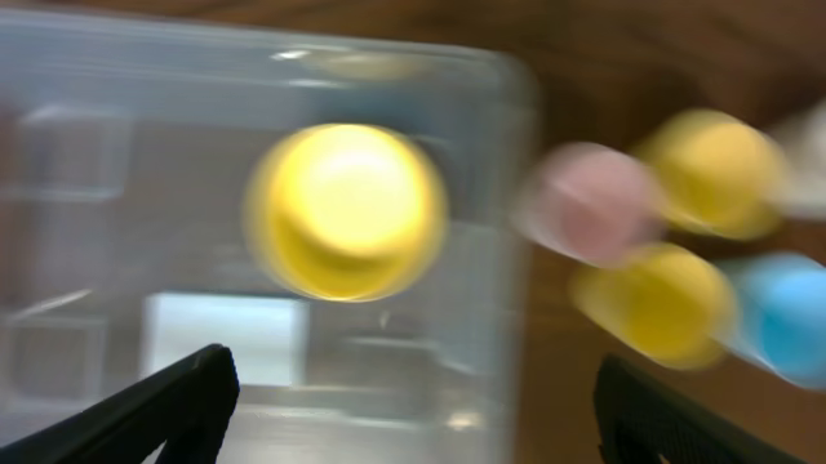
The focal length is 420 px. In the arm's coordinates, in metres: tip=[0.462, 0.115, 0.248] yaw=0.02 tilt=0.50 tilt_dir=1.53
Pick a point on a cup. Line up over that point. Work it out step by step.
Cup: pixel (346, 209)
Going straight down, the gripper lands at: (400, 293)
Gap right in the picture ≈ -0.040 m
Gap up in the picture ≈ 0.064 m
Picture right, in the arm's axes = (cos(yaw), sin(yaw)) = (cos(0.02), sin(0.02)) = (1.000, 0.020)
Picture up, in the arm's axes = (-sin(yaw), cos(yaw)) = (-0.020, 1.000)
Move = gap right * picture right + gap up * picture up = -0.040 * (1.000, 0.020) + 0.064 * (-0.020, 1.000) = (-0.041, 0.063) m
Goal = tip + move = (0.462, 0.115) + (-0.041, 0.063) = (0.421, 0.178) m
Length of the move = sqrt((-0.041)^2 + 0.063^2) = 0.075 m
Already lined up (within 0.02 m)? 0.075 >= 0.02, so no
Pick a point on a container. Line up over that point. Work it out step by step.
Container: pixel (130, 169)
Going straight down, the gripper lands at: (400, 293)
Gap right in the picture ≈ -0.226 m
Gap up in the picture ≈ 0.102 m
Picture right, in the arm's axes = (cos(yaw), sin(yaw)) = (cos(0.02), sin(0.02)) = (1.000, 0.020)
Picture up, in the arm's axes = (-sin(yaw), cos(yaw)) = (-0.020, 1.000)
Move = gap right * picture right + gap up * picture up = -0.226 * (1.000, 0.020) + 0.102 * (-0.020, 1.000) = (-0.228, 0.097) m
Goal = tip + move = (0.462, 0.115) + (-0.228, 0.097) = (0.234, 0.212) m
Length of the move = sqrt((-0.228)^2 + 0.097^2) = 0.248 m
Already lined up (within 0.02 m)? 0.248 >= 0.02, so no
